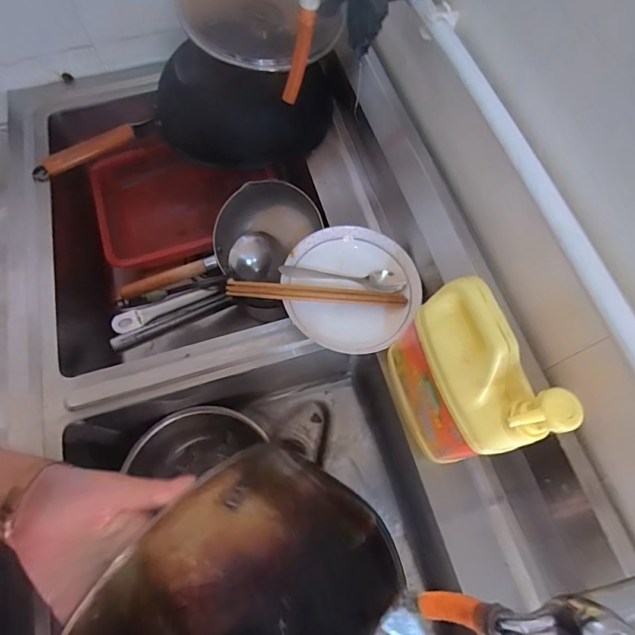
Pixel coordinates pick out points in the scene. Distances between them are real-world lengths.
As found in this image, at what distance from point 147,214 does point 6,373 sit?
442 millimetres

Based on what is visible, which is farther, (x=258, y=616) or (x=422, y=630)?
(x=422, y=630)

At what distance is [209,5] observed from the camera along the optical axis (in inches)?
26.75

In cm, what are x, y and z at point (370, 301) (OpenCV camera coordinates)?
(7.1, -2.3, 57.7)

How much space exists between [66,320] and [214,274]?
310mm

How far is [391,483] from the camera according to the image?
0.713 meters

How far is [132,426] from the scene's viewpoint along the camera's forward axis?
64.3 centimetres

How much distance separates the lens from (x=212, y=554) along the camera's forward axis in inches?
10.73

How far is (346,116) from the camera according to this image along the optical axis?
706 mm

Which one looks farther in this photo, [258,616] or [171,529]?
[171,529]

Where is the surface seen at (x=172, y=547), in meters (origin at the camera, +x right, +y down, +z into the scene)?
(-0.091, 0.144, 0.278)

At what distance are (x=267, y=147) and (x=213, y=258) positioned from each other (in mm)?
203

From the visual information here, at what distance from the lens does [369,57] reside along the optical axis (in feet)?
2.062

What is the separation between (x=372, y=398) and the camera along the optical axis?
0.752 m

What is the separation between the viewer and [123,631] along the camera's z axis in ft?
0.908

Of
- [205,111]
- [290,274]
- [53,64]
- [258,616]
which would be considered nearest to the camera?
[258,616]

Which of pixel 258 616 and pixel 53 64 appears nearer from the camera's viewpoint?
pixel 258 616

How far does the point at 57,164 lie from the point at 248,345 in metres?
0.448

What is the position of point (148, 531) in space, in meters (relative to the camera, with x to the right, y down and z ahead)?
(-0.110, 0.138, 0.285)

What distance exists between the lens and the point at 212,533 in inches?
11.14

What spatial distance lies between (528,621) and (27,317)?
98.0 cm

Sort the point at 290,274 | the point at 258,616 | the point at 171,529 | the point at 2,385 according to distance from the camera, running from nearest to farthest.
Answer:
1. the point at 258,616
2. the point at 171,529
3. the point at 290,274
4. the point at 2,385

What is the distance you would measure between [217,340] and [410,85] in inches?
16.14
